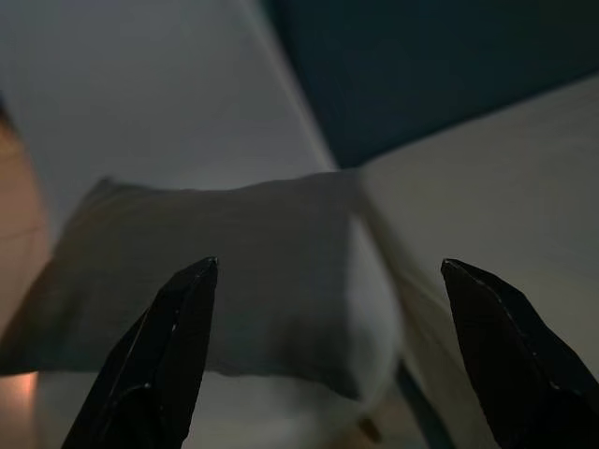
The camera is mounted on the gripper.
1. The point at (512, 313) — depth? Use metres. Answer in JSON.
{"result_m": 0.079}
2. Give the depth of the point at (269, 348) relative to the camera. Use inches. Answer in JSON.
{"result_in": 13.7}
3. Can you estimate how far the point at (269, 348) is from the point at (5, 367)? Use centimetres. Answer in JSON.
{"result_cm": 26.2}
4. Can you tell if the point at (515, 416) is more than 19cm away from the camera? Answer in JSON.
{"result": false}
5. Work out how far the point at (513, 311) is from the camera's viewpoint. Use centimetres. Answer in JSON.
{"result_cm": 8.0}
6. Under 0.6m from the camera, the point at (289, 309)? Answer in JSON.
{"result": true}
